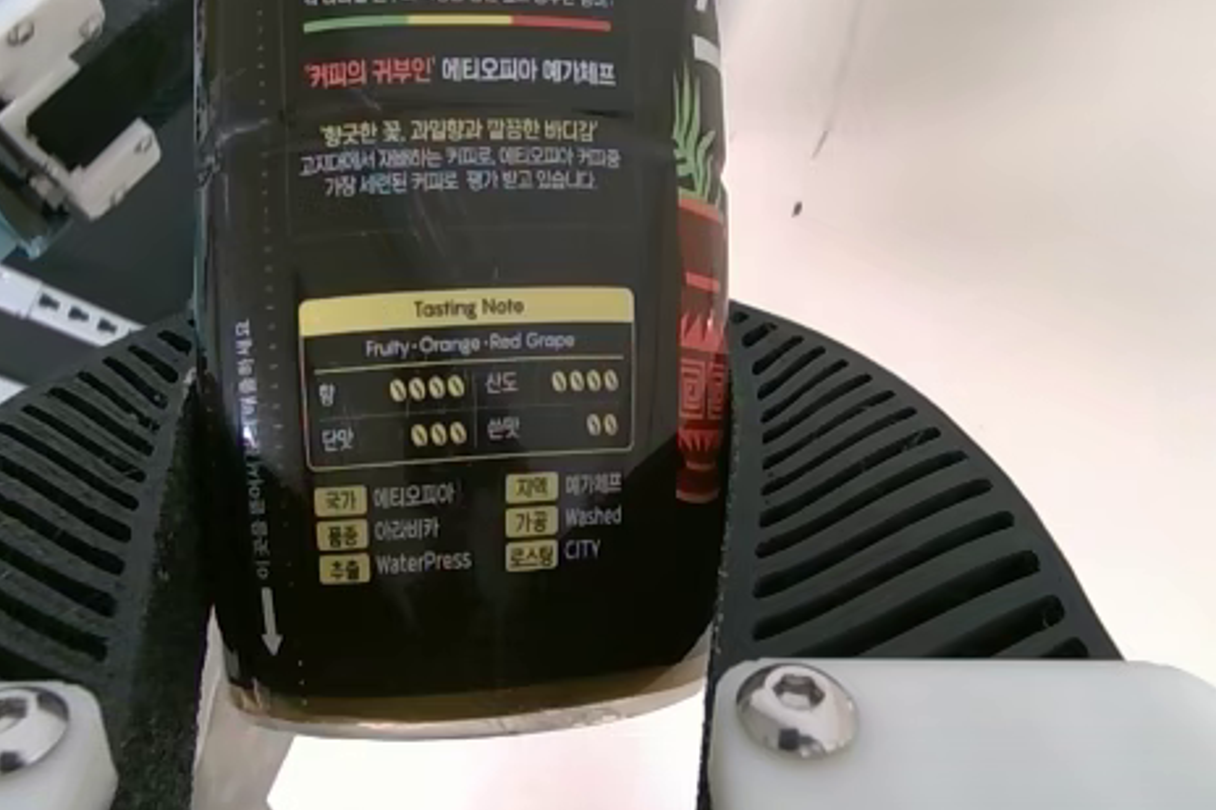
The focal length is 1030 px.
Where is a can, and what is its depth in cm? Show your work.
Pixel: (459, 263)
Endpoints: (203, 222), (724, 222)
Span in the image = 724 - 203 = 521 px
True span ≈ 5.2 cm
Depth = focal length × true span / span in the image = 1030 × 5.2 / 521 = 10.3 cm
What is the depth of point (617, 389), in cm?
9.8
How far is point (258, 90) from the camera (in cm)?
9.6
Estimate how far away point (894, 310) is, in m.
0.392
